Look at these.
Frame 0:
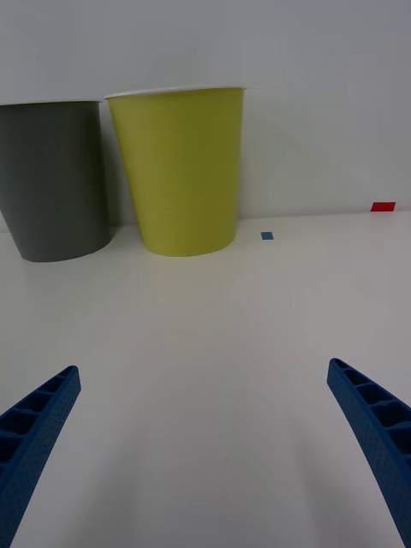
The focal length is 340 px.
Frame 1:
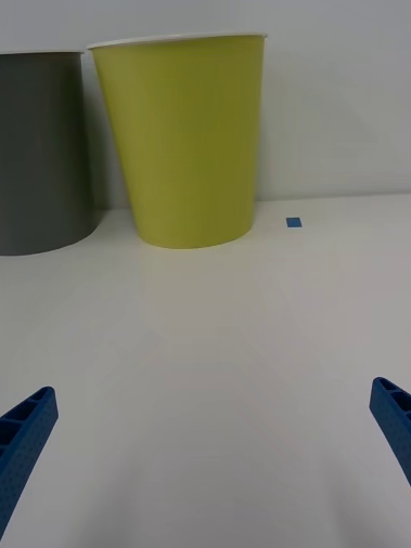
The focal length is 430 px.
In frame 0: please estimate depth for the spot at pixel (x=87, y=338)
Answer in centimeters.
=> approx. 35.0cm
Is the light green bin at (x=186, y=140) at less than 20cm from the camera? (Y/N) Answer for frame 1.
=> N
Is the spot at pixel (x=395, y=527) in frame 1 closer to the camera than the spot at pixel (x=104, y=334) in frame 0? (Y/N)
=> Y
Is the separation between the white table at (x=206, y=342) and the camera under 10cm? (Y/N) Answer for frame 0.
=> N
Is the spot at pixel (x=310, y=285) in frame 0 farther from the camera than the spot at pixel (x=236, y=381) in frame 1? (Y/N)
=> Y
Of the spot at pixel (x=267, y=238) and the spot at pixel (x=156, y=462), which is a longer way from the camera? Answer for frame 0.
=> the spot at pixel (x=267, y=238)
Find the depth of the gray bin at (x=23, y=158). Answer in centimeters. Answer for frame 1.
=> approx. 49.2cm
